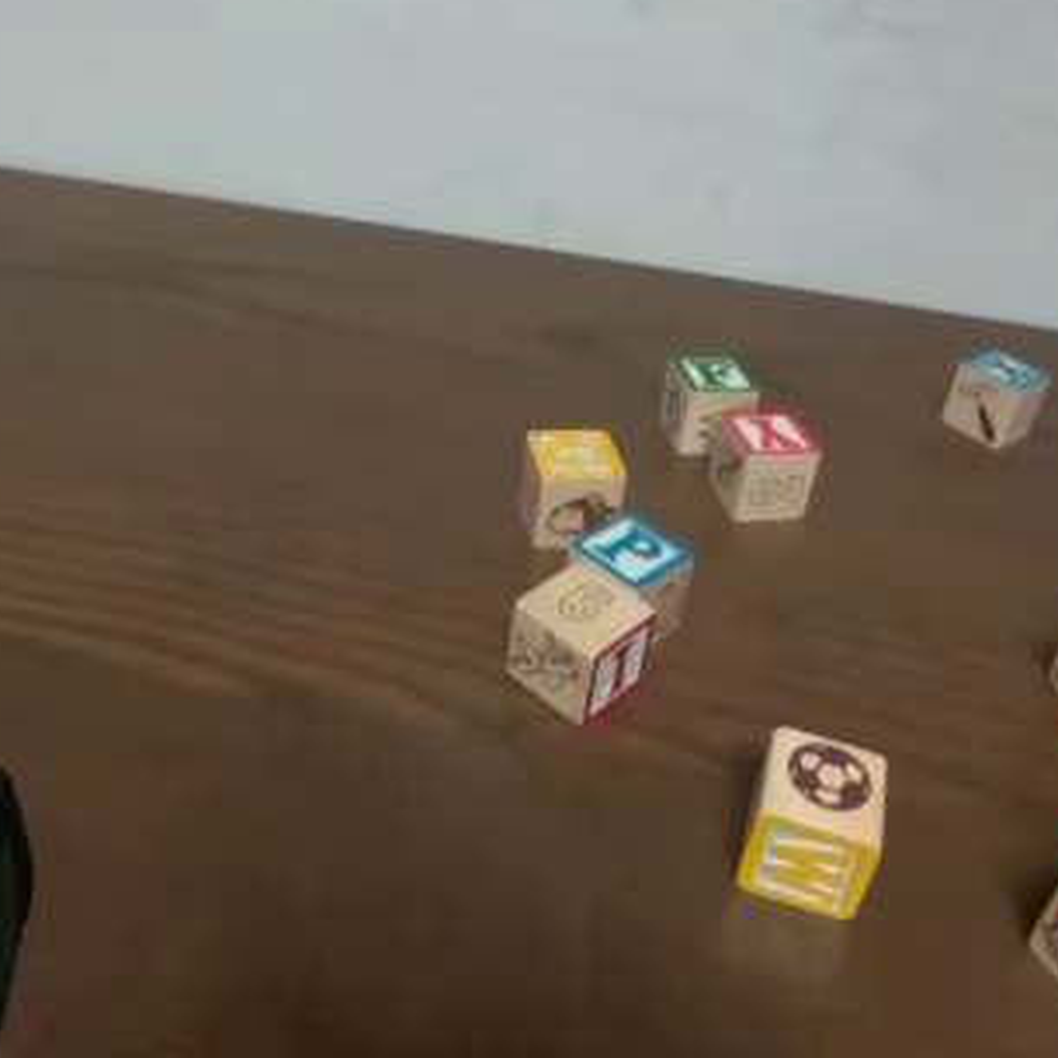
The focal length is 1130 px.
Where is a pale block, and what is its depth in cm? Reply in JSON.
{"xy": [820, 785], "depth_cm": 27.9}
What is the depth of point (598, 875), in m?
0.285
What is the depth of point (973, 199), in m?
0.587
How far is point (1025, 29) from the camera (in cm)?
54.1
